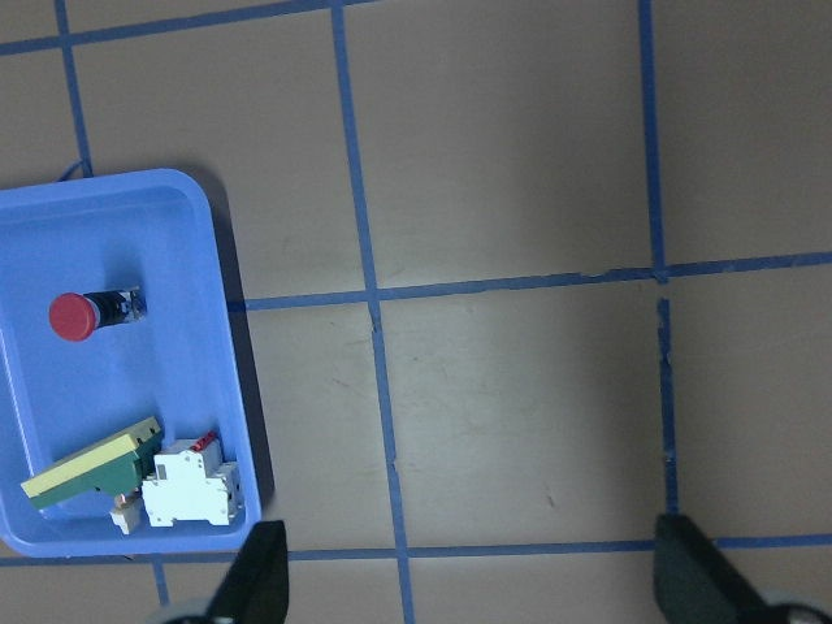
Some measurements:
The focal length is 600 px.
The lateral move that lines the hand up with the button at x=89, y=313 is 27.0 cm left.
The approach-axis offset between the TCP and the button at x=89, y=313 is 30.7 cm.
